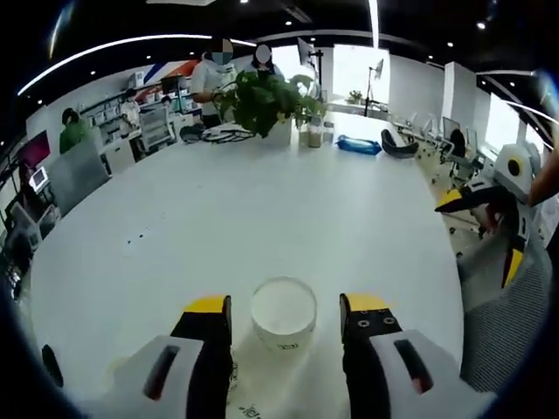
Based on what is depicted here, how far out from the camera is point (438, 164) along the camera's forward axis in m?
2.61

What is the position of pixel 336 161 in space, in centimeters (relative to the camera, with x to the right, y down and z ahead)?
(16.8, -15.2, 56.0)

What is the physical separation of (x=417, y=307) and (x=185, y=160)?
2.589 feet

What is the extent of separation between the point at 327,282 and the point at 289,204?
186mm

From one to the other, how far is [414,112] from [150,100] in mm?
6955

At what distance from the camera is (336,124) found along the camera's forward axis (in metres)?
1.07

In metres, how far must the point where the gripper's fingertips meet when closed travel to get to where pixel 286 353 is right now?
0.11

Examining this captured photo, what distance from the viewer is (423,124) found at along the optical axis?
311.3 cm

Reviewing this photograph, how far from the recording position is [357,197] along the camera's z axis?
1.289 ft

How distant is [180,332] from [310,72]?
2.29 metres

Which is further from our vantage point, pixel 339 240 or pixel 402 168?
pixel 402 168

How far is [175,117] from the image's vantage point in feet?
7.40

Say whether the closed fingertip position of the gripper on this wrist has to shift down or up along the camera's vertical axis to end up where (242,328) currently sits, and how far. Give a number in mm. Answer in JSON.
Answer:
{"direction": "down", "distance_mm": 91}

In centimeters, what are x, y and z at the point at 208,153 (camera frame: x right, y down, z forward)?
(-29.8, -21.8, 66.1)

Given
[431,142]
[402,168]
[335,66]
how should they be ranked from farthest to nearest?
[335,66] > [431,142] > [402,168]

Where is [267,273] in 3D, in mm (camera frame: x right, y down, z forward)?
(-23, 90, 246)

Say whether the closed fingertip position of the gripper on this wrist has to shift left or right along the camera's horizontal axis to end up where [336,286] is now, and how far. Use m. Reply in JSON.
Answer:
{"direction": "right", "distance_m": 0.073}

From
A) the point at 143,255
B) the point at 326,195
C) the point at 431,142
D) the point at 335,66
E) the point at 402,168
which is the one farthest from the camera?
the point at 335,66

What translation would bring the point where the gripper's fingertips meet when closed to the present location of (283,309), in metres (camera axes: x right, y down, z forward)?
(0.002, 0.027, 0.003)

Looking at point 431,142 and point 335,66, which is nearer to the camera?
point 431,142

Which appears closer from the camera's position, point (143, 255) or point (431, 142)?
point (143, 255)

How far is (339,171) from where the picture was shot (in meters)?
0.50

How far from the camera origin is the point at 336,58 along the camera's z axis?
380.2cm

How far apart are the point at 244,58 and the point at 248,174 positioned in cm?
584.1

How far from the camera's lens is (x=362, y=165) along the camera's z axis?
542 millimetres

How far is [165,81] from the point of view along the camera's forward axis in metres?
2.36

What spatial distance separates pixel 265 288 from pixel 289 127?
0.66 m
